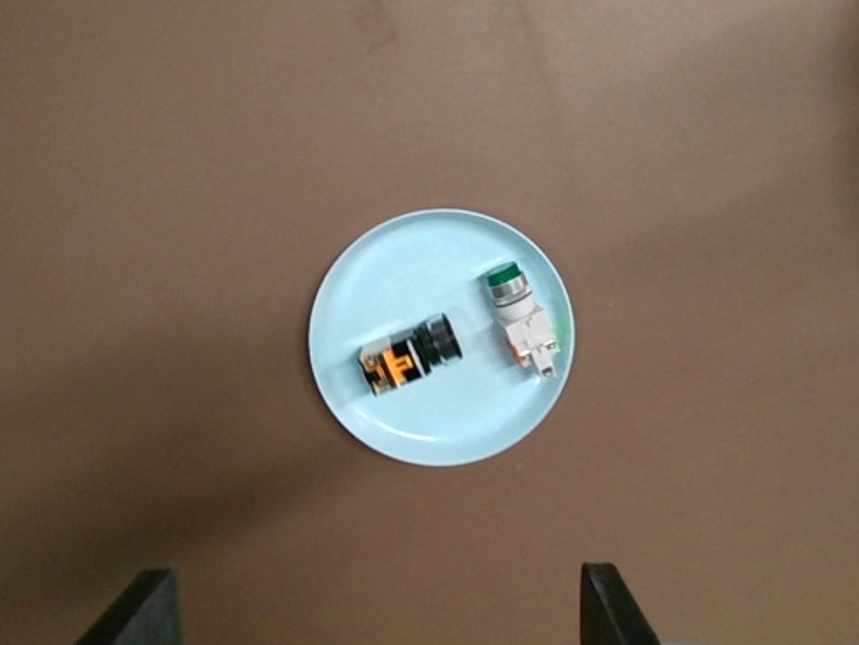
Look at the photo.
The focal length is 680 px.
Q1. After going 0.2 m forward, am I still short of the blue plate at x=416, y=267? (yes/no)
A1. Yes

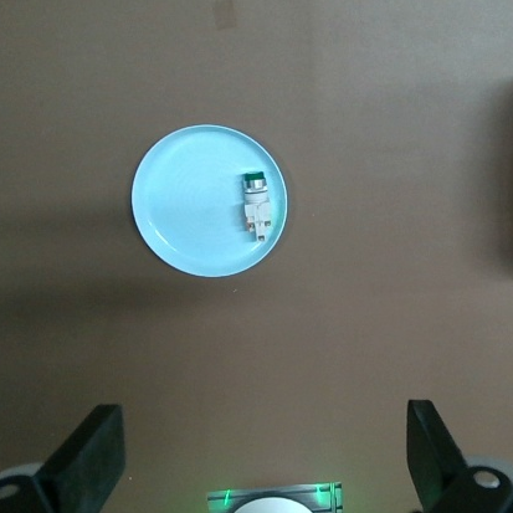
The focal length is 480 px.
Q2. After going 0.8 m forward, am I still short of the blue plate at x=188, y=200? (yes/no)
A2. No

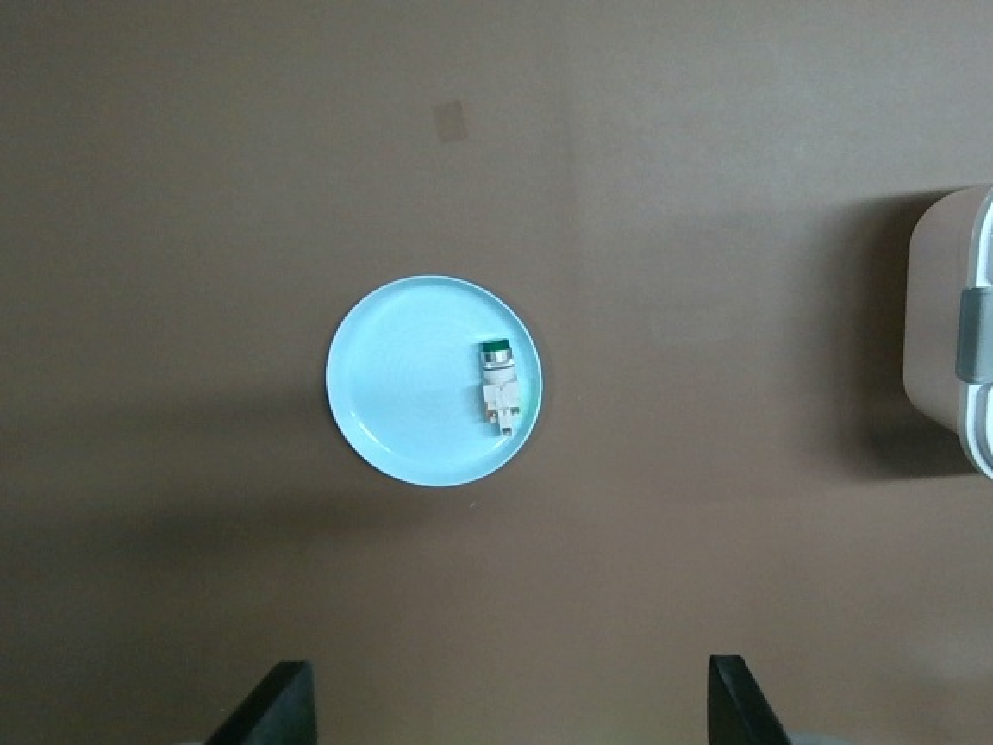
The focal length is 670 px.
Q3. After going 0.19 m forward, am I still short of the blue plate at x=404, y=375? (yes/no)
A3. Yes

